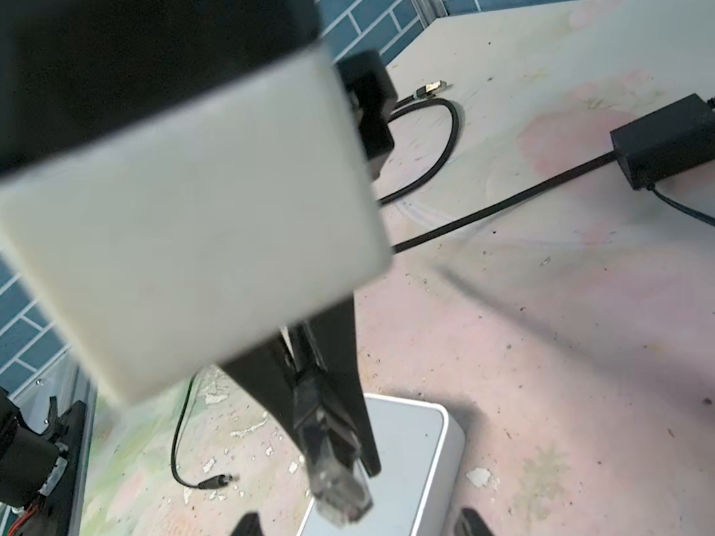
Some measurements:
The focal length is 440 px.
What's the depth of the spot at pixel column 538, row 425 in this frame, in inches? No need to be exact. 9in
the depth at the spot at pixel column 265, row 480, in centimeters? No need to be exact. 31cm
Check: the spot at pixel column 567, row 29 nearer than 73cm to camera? yes
